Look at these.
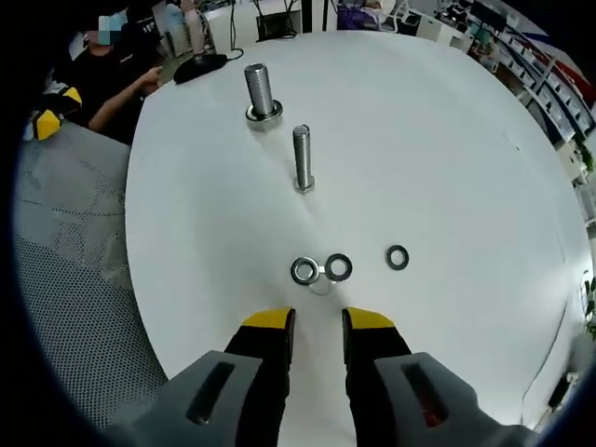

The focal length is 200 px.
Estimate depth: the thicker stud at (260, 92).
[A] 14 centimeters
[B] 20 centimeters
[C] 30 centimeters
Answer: [A]
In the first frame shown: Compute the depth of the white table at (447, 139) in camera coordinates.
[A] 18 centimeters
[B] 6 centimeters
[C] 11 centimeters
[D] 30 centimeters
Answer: [A]
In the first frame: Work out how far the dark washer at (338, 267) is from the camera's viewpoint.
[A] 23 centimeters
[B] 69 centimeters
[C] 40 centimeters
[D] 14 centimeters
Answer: [D]
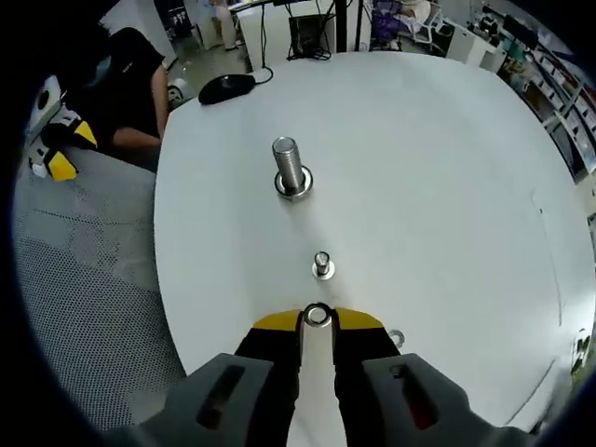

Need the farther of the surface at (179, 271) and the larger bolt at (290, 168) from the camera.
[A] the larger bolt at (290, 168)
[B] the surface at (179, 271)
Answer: [B]
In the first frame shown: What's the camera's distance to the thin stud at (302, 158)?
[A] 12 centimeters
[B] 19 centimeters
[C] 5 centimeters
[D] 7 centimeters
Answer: [A]
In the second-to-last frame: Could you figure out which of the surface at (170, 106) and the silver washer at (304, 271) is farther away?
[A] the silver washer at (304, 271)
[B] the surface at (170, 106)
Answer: [B]
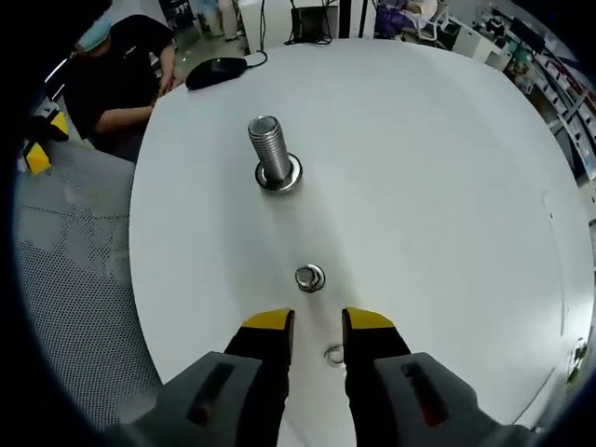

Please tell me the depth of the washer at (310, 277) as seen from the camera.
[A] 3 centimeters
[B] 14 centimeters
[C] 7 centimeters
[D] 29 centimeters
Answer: [B]
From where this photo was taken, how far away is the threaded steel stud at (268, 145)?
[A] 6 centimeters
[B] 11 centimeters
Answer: [B]
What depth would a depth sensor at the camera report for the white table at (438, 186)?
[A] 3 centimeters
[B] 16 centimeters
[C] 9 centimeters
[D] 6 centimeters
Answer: [B]
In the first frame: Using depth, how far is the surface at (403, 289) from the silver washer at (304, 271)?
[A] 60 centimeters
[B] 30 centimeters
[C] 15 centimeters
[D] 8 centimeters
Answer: [D]
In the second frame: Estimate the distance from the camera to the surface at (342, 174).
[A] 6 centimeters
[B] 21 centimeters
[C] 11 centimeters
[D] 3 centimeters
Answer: [B]
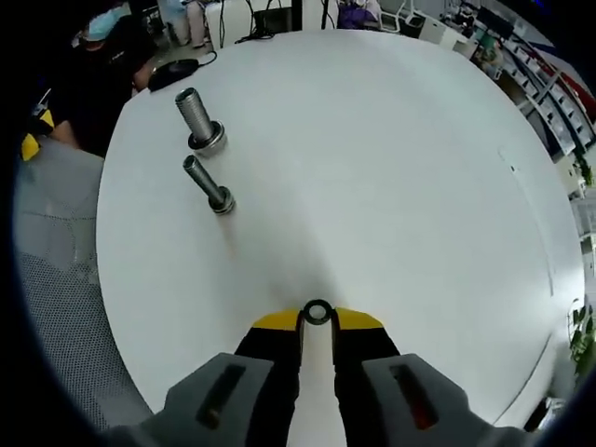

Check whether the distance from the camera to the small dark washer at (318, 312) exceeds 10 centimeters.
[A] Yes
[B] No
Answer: [A]
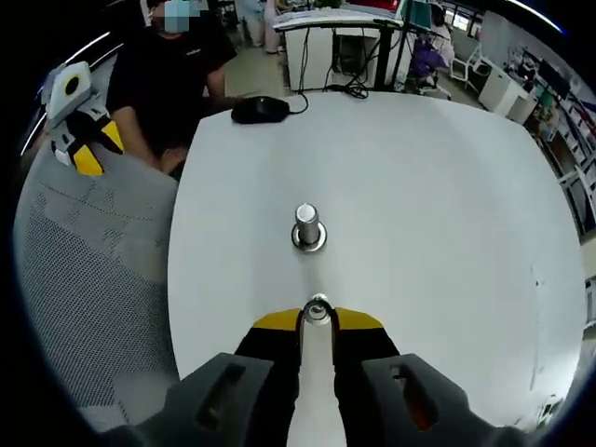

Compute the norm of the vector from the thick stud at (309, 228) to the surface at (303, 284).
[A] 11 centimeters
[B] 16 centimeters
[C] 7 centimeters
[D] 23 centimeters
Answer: [C]
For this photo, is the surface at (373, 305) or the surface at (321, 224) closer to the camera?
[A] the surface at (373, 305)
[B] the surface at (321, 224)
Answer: [A]
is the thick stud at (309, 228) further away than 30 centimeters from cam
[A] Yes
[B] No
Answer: [B]
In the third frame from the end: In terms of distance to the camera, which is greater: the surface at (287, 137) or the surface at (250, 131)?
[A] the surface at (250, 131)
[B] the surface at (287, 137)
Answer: [B]
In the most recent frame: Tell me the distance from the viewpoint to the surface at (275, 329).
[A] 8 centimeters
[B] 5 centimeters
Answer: [A]
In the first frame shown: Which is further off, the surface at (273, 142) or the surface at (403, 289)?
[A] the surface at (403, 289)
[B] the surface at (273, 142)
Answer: [B]
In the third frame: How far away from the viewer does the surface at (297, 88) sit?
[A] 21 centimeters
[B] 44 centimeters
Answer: [A]
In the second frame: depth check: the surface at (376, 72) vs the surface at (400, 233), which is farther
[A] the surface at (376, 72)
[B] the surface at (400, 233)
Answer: [A]
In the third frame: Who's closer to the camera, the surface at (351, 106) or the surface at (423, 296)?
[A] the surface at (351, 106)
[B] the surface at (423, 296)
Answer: [B]
